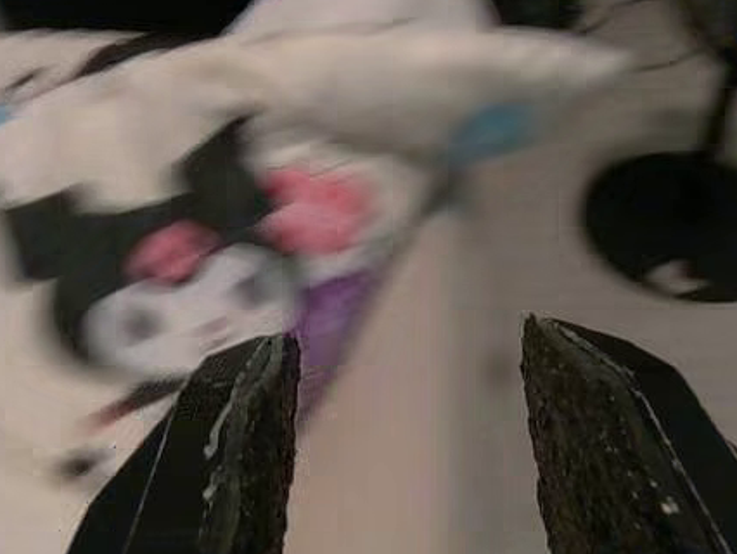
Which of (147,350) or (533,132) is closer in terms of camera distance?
(147,350)

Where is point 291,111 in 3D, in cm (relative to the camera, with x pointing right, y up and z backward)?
(-4.9, 10.4, -44.6)

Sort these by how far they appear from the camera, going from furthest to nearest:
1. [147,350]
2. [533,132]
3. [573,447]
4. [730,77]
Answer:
[730,77] > [533,132] > [147,350] > [573,447]

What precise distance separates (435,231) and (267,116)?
0.508ft

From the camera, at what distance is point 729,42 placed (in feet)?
2.860

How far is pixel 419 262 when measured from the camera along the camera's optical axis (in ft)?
1.653

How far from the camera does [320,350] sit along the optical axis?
39.6 cm

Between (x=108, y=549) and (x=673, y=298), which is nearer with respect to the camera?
(x=108, y=549)

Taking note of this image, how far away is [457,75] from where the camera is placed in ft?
1.526

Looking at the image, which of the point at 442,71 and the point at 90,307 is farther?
the point at 442,71

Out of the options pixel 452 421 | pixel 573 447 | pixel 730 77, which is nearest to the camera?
pixel 573 447

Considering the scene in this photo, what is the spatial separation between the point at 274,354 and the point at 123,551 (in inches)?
1.41

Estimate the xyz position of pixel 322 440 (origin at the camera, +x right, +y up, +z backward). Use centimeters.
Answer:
(-2.7, -9.7, -41.4)

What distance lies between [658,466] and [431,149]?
0.444 metres

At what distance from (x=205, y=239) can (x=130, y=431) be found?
4.51 inches

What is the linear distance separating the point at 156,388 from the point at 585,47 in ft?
1.228

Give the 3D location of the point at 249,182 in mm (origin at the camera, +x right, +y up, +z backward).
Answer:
(-70, 55, -416)

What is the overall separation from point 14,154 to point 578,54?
0.380 metres

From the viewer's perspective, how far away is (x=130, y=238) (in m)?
0.386

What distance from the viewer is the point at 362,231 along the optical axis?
432 millimetres

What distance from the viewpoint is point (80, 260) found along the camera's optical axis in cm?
37.7

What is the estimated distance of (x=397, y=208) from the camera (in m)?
0.460

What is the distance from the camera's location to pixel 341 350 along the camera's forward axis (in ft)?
1.371
